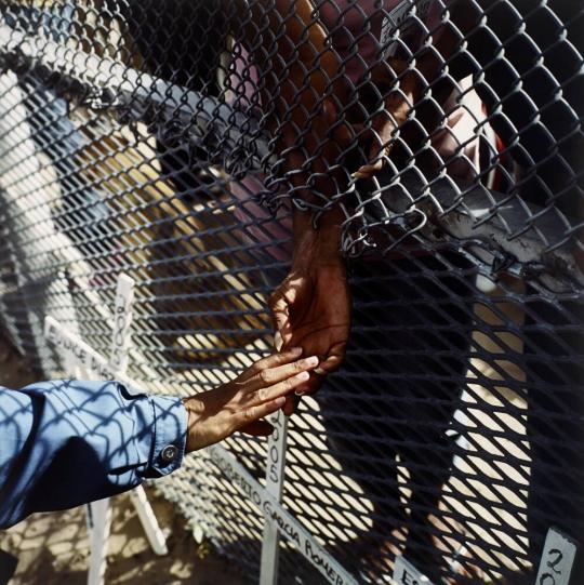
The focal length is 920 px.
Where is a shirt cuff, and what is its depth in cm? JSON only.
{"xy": [168, 435], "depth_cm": 112.8}
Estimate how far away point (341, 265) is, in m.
1.112
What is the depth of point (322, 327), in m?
1.107
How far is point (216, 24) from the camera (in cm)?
127.1
